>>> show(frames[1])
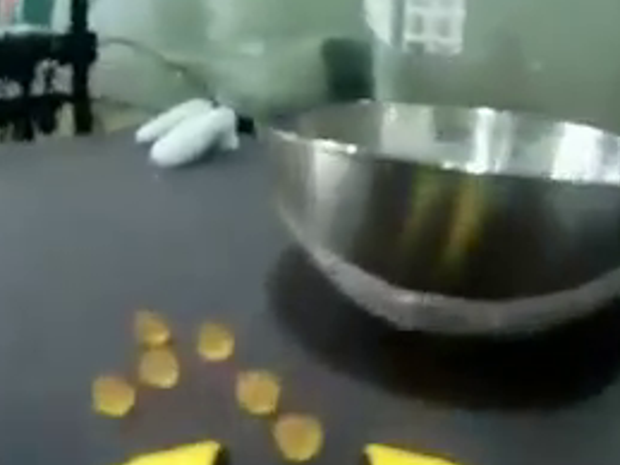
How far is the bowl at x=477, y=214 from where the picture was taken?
5.3 in

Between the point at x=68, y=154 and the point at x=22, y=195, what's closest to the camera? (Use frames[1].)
the point at x=22, y=195

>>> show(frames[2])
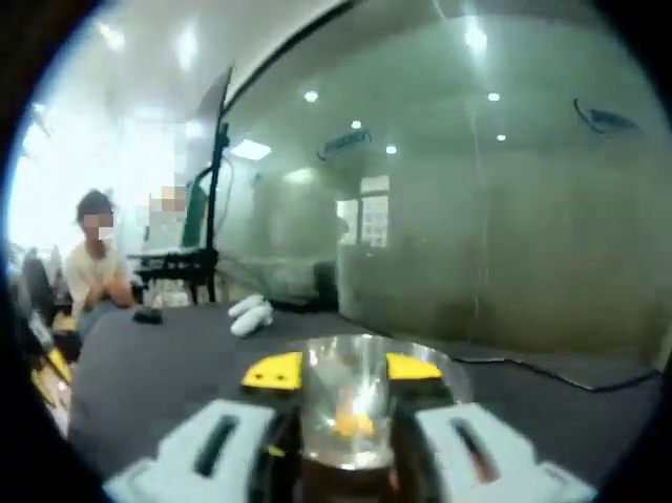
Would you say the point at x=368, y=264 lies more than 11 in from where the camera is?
yes

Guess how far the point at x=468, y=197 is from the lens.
16.5 in

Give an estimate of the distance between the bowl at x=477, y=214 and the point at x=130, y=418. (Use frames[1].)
5.3 in

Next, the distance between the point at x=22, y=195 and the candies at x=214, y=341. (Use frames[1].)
12.2 in

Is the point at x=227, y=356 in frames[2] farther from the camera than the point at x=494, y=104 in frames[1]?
no

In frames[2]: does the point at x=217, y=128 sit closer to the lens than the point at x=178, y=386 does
no

